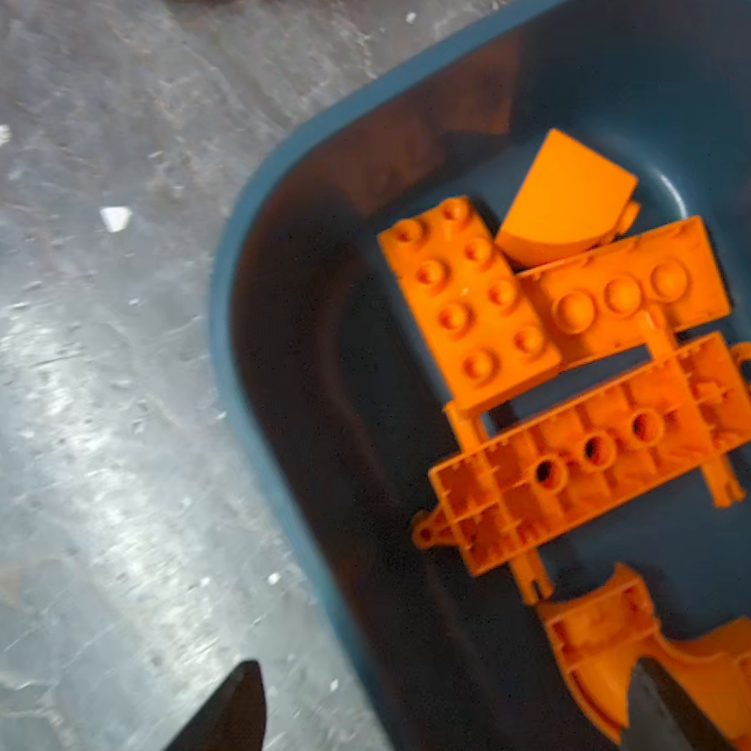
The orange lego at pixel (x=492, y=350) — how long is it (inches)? 2.5in
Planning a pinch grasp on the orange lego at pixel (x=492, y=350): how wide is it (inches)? 1.2in
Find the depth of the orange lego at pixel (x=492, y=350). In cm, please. 16.2cm
